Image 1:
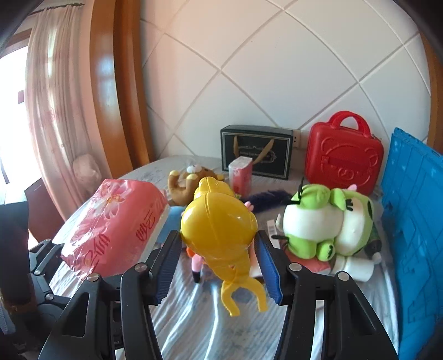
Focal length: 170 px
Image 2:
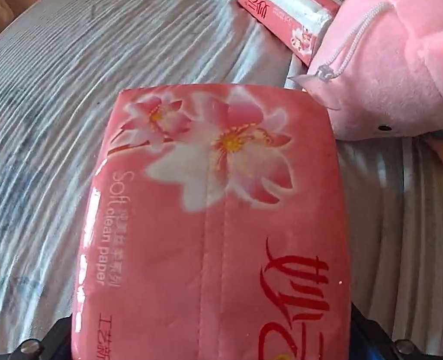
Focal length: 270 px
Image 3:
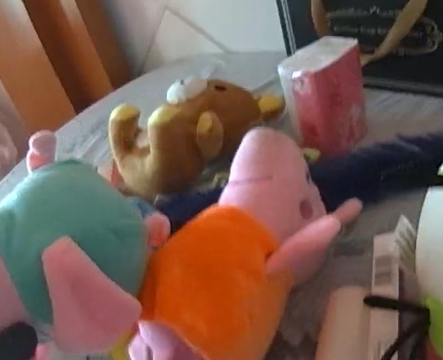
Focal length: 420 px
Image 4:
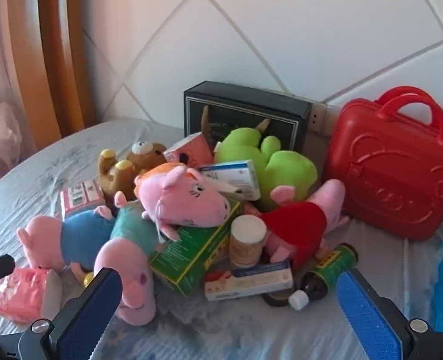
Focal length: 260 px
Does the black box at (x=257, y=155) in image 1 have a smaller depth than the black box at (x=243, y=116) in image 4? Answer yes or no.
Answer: No.
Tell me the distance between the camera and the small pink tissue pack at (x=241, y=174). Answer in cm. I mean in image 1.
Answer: 49.0 cm.
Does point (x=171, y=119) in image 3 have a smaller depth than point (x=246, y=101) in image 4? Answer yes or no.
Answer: Yes.
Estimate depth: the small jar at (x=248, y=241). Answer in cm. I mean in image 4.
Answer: 35.0 cm.
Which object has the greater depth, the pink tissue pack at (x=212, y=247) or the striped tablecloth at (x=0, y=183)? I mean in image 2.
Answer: The striped tablecloth.
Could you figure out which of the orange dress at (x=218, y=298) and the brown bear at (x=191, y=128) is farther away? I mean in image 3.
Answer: The brown bear.
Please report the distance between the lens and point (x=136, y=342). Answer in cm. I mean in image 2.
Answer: 6.5 cm.
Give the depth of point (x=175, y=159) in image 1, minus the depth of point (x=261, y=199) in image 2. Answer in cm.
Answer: 80.0 cm.
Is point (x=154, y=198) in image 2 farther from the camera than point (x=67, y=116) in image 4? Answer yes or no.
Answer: No.
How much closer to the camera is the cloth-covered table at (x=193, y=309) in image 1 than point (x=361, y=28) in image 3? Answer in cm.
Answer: 22.8 cm.
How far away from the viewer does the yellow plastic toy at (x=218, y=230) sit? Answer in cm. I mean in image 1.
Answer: 10.6 cm.
